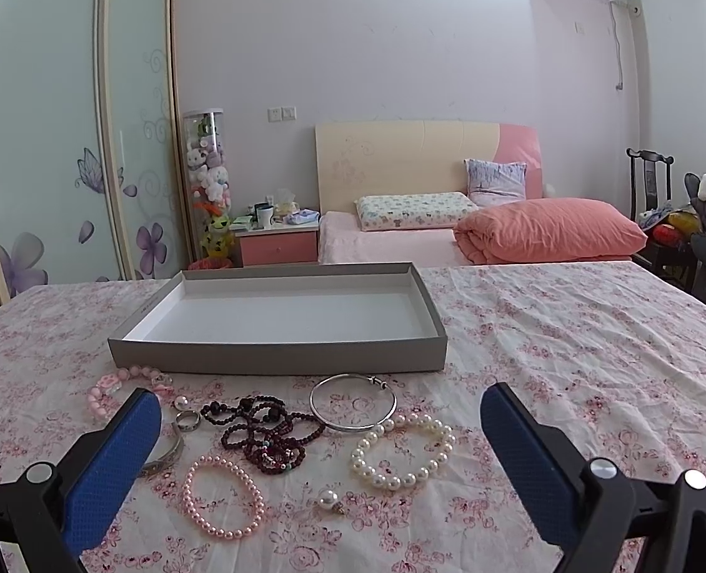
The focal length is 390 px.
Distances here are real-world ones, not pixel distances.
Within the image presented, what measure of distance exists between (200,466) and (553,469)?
236mm

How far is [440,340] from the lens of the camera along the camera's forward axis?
0.323 metres

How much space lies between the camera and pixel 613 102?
2236 millimetres

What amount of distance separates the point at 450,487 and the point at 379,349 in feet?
0.453

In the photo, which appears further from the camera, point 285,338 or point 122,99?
point 122,99

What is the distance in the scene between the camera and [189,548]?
0.552 feet

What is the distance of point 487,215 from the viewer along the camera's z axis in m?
1.378

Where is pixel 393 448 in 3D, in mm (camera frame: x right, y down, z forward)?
(30, 113, 252)

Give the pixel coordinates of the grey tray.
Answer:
(278, 357)

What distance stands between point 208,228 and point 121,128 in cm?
84.8

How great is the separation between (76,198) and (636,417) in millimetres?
1685

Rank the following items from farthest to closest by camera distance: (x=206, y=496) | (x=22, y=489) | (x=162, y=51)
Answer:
(x=162, y=51)
(x=206, y=496)
(x=22, y=489)

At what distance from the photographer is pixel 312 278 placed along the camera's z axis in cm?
51.7

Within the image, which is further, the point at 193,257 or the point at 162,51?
the point at 193,257

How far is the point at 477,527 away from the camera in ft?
0.601

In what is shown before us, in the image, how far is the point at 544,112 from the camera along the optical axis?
226.1 centimetres

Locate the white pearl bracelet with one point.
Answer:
[402,450]

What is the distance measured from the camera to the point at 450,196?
2187 millimetres

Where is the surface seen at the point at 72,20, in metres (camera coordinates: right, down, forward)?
(-1.111, -1.086, 0.962)
